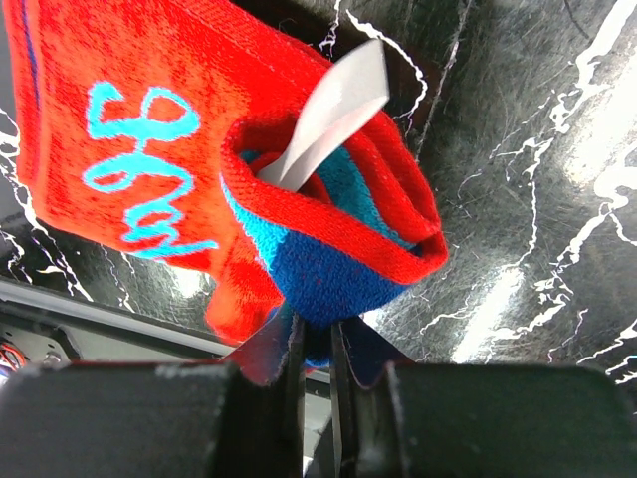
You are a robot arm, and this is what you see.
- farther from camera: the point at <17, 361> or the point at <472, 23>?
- The point at <17, 361>
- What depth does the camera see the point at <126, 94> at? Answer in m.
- 0.141 m
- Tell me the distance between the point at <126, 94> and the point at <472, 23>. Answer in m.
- 0.121 m
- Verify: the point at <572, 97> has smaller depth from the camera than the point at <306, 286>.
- No
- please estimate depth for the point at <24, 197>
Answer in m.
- 0.226 m
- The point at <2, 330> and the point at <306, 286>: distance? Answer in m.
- 0.360 m
